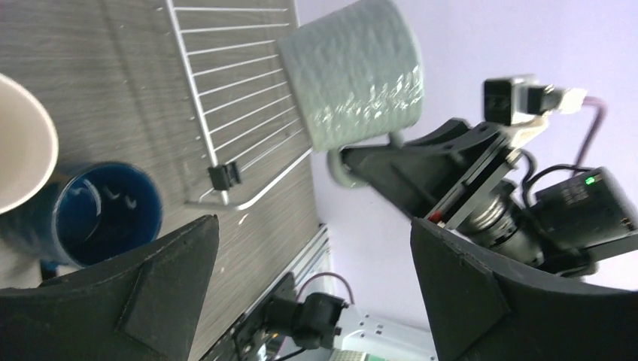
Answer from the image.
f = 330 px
**how far r the fingers from the rack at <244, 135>
(Unit: centimeters)**
Around 42.1 centimeters, I'd say.

**How deep is the white cup at <29, 146> relative to the fingertips, in the gripper's pointing direction? (Unit: centimeters)**
About 6.5 centimeters along the axis.

**In this wrist-cam shot, is the white cup at <29, 146> on the left or the right side of the fingers?**
Left, no doubt.

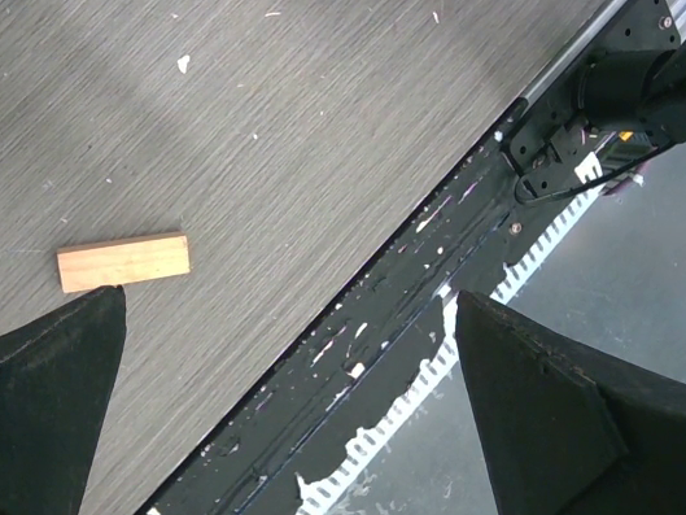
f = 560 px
**how far r the fingers from the rectangular wooden block at <127, 261>
(Unit: centimeters)**
Around 20.9 centimeters, I'd say.

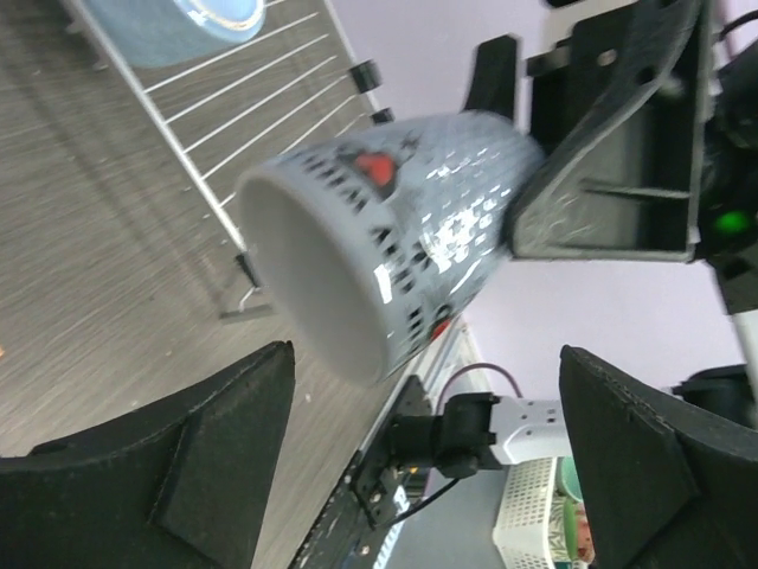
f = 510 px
**how far r the fingers from the grey-blue cup at <166, 32>
(Unit: centimeters)**
Around 29.8 centimeters, I'd say.

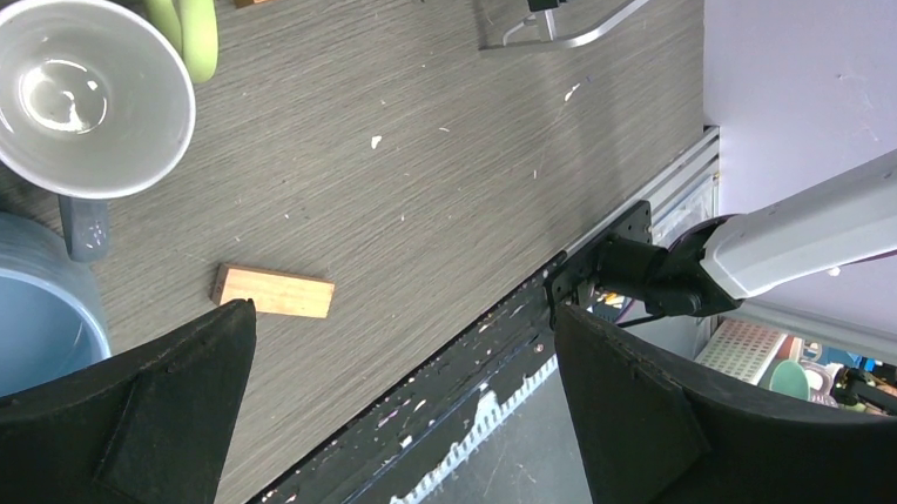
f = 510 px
**how far r the fingers from the light blue cup
(Unit: centimeters)**
Around 20.9 centimeters, I'd say.

